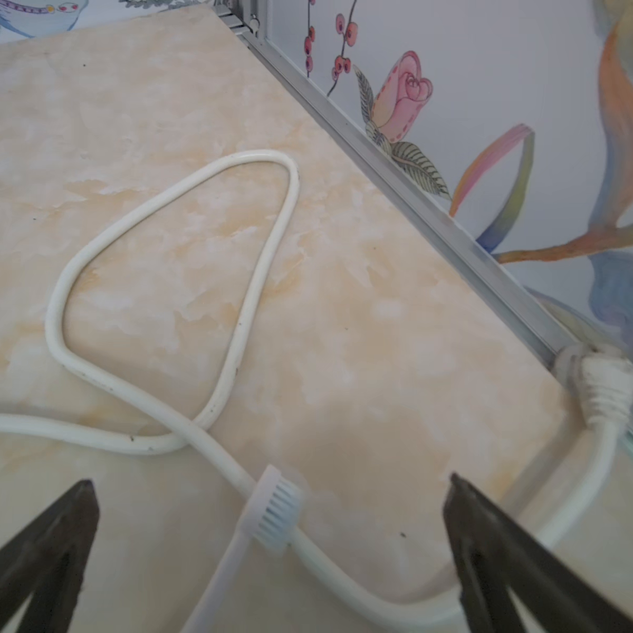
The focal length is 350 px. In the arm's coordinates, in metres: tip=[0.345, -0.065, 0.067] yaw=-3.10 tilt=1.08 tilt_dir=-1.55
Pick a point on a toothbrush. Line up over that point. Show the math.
Toothbrush: at (269, 515)
Going straight down, the gripper lands at: (269, 522)
Gap right in the picture ≈ 0.000 m
Gap up in the picture ≈ 0.002 m
Picture right, in the arm's axes = (cos(yaw), sin(yaw)) = (cos(-3.10), sin(-3.10)) = (-0.999, -0.042)
Picture up, in the arm's axes = (-sin(yaw), cos(yaw)) = (0.042, -0.999)
Move = gap right · picture right + gap up · picture up = 0.000 · (-0.999, -0.042) + 0.002 · (0.042, -0.999) = (0.000, -0.002) m
Goal = tip + move = (0.345, -0.065) + (0.000, -0.002) = (0.345, -0.067) m
Length of the move = √(0.000² + (-0.002)²) = 0.002 m
Lined up before the move (within 0.02 m)? 0.002 < 0.02, so yes
